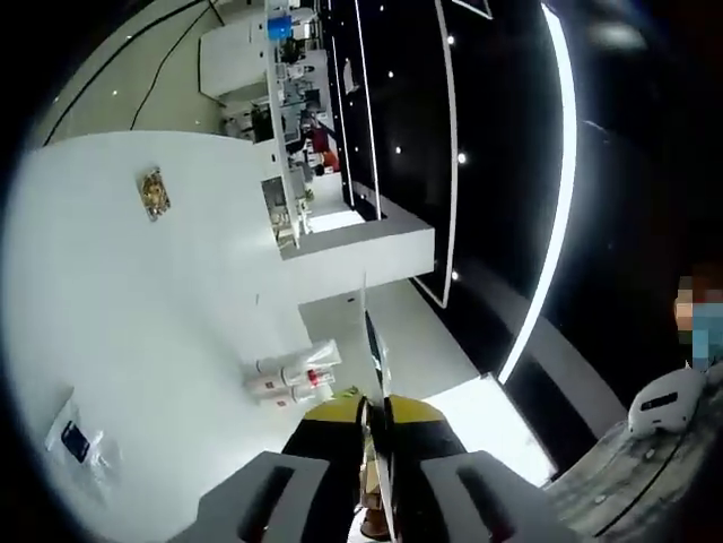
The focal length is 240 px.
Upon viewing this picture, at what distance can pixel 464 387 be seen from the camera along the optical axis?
8.656ft

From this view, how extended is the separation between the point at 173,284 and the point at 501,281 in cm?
277.6

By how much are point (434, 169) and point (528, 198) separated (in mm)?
1570

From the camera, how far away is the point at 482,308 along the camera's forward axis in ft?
9.21

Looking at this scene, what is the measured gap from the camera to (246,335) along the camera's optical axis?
0.44 metres

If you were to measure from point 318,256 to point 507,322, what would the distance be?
239.9cm

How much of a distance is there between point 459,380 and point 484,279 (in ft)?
4.26

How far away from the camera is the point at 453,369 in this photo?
9.399 ft

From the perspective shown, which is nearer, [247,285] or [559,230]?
[247,285]

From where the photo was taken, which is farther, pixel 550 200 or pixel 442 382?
pixel 442 382

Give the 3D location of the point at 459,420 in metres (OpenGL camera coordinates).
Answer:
(1.013, -1.558, -2.317)

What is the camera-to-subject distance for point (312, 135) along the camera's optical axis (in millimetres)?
3878

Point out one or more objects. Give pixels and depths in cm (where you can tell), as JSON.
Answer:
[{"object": "lit white panel", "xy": [498, 419], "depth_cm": 223.1}, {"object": "grey patterned cloth", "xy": [632, 487]}, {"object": "dark card", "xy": [77, 445]}]

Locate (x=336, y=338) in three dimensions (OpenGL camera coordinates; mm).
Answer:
(-501, -747, -3275)

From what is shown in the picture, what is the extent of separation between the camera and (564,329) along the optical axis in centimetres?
162.4

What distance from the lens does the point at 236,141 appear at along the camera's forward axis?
1.831 ft

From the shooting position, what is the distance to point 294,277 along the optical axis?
288.3 centimetres

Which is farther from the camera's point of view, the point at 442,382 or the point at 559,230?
the point at 442,382
